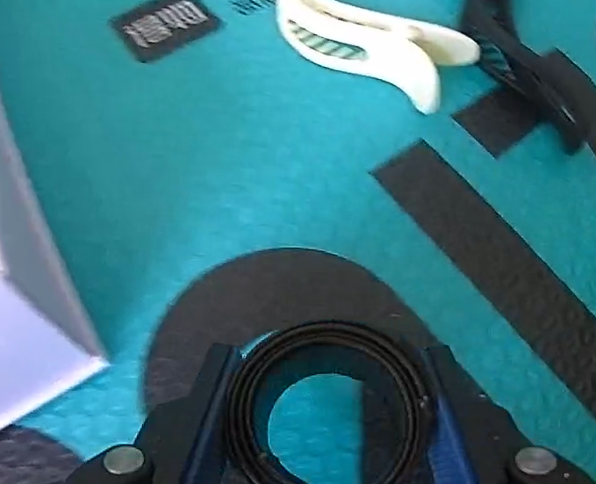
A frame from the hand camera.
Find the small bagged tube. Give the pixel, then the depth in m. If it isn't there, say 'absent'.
absent

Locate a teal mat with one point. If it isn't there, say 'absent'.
[180, 172]

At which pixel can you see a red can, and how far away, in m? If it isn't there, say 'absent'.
absent

